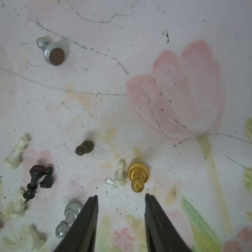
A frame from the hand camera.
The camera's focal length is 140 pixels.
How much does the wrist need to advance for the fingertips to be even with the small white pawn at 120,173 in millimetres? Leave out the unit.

64

